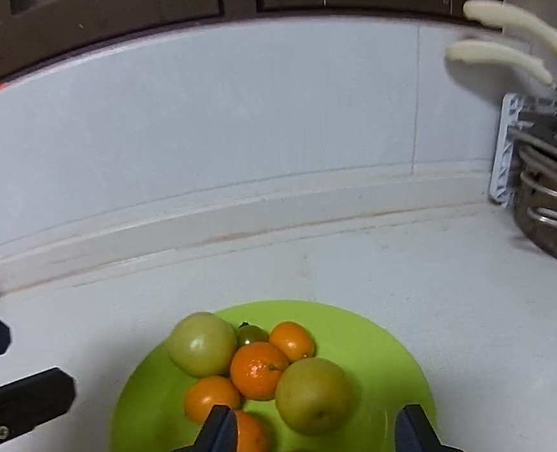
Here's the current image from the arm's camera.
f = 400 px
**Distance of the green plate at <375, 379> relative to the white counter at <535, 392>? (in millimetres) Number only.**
131

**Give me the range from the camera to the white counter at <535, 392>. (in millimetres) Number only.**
235

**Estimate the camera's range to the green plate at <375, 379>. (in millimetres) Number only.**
256

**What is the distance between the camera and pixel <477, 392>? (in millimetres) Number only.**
246

